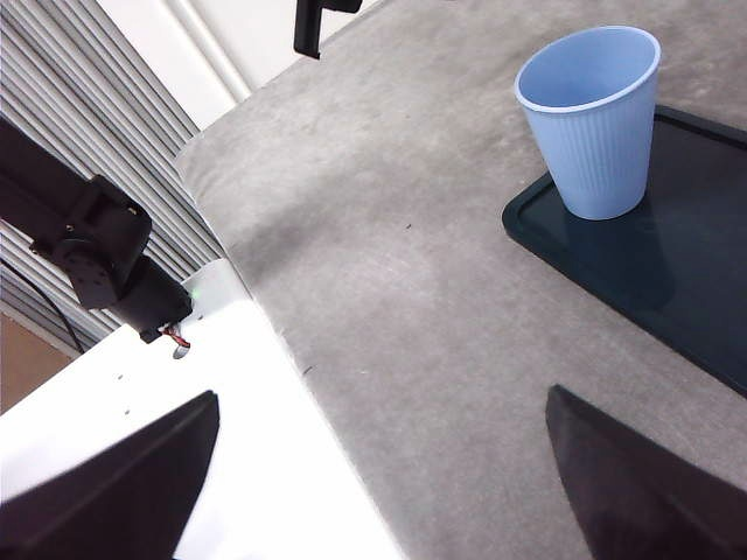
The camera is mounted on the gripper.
Would turning the camera left swing it toward or away from the cup?
Answer:
away from
Looking at a transparency of this image from its reverse side, is the cup to the right or left?
Answer:
left
